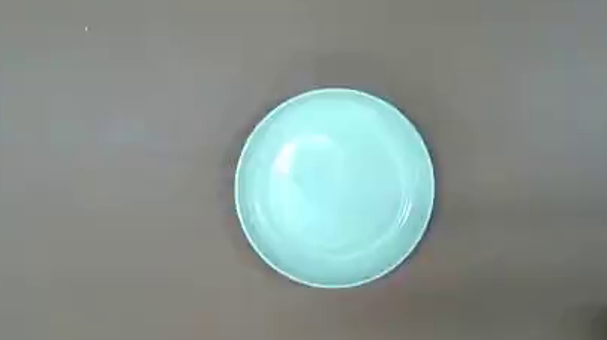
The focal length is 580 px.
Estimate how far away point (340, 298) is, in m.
0.623
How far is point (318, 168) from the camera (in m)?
0.594
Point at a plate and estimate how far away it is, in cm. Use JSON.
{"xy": [333, 187], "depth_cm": 59.7}
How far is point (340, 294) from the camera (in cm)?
62.2
